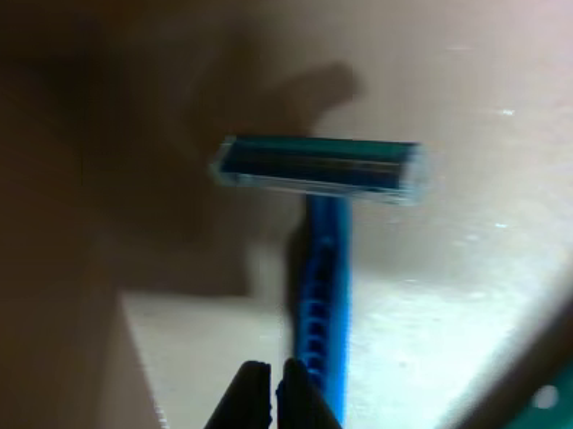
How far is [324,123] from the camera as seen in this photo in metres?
0.107

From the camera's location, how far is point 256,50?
0.344 feet

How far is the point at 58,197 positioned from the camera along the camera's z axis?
4.43 inches

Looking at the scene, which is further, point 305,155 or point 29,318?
point 29,318

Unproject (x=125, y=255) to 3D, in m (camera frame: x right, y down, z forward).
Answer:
(-0.040, 0.010, 0.115)

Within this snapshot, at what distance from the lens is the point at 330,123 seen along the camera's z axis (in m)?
0.107

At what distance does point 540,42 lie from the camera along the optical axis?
4.07 inches

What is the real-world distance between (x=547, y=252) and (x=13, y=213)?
0.130 metres

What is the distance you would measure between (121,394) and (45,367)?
0.071ft

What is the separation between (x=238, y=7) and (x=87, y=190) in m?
0.055

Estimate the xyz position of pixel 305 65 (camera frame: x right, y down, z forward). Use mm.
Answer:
(4, -33, 105)

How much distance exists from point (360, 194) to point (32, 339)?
94 mm

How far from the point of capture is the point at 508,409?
4.80 inches

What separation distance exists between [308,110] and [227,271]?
0.043 m

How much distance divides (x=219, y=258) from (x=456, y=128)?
0.205ft

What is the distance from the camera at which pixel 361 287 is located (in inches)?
4.55

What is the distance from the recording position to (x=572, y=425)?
108 mm

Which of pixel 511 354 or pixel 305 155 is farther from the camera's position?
pixel 511 354

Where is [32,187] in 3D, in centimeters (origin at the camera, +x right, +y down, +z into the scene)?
(-6.2, -0.7, 11.2)

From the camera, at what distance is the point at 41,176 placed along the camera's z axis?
0.112 metres
